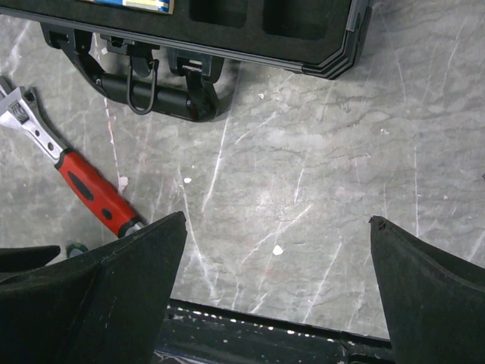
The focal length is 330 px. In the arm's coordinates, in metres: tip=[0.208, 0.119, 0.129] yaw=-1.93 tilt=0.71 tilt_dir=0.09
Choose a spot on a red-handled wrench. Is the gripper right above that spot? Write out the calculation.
Red-handled wrench: pixel (10, 104)
Where the gripper would land: (334, 169)
Gap right in the image ≈ -0.338 m
Gap up in the image ≈ 0.049 m
Image right, in the arm's axes = (cos(yaw), sin(yaw)) = (cos(-1.93), sin(-1.93)) = (-0.352, -0.936)
Image up, in the arm's axes = (-sin(yaw), cos(yaw)) = (0.936, -0.352)
Move = gap right × image right + gap up × image up = -0.338 × (-0.352, -0.936) + 0.049 × (0.936, -0.352) = (0.165, 0.299) m
Goal = tip + move = (0.208, 0.119) + (0.165, 0.299) = (0.373, 0.418) m
Distance to move = √(0.165² + 0.299²) = 0.342 m
Lined up (within 0.02 m)? 0.342 ≥ 0.02, so no
